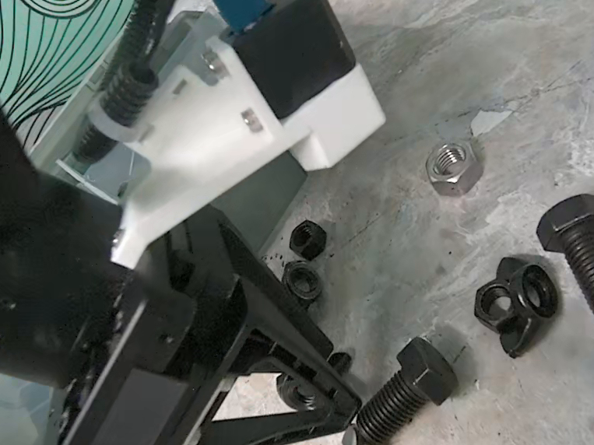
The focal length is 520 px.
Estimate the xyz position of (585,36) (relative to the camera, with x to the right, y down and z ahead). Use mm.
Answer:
(143, -86, 246)

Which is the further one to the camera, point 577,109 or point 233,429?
point 577,109

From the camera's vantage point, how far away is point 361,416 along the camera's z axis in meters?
0.209

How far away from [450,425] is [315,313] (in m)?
0.091

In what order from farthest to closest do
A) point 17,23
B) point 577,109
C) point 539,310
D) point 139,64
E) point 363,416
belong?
point 17,23
point 577,109
point 363,416
point 539,310
point 139,64

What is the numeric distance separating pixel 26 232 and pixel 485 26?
0.832 ft

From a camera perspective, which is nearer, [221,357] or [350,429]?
[221,357]

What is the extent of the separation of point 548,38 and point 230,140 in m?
0.190

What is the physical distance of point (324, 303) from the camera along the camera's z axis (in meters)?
0.266

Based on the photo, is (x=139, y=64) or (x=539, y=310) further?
(x=539, y=310)

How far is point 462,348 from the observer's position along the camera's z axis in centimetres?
20.8

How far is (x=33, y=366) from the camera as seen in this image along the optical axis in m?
0.158

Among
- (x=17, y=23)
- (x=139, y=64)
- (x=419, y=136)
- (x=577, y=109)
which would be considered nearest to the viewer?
(x=139, y=64)

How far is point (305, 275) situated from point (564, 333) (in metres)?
0.131

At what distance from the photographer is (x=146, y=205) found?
158mm

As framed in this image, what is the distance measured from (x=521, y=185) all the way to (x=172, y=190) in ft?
0.505

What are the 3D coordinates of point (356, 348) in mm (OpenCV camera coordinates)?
(29, 55, 240)

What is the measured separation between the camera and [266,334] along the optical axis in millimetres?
164

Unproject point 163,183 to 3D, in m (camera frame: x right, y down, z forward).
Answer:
(-0.038, -0.011, 0.163)

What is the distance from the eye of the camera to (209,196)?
0.158 m

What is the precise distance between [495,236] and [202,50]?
142mm

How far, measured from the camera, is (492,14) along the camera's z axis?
0.968 ft

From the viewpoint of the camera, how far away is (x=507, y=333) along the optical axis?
0.634 ft
